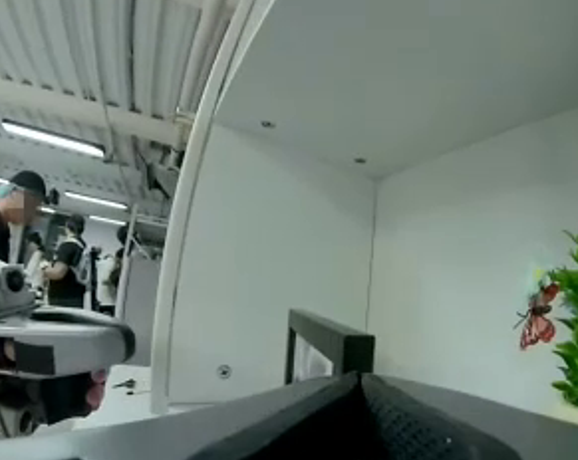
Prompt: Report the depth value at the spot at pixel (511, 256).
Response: Roughly 22.0 cm

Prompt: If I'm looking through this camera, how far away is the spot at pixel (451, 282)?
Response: Roughly 27.5 cm

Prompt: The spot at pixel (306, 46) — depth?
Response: Roughly 20.9 cm

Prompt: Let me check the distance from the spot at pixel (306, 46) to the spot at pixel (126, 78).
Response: Roughly 294.0 cm

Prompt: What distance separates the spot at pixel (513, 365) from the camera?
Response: Roughly 19.6 cm

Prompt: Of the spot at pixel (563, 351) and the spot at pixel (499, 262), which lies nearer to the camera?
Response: The spot at pixel (563, 351)

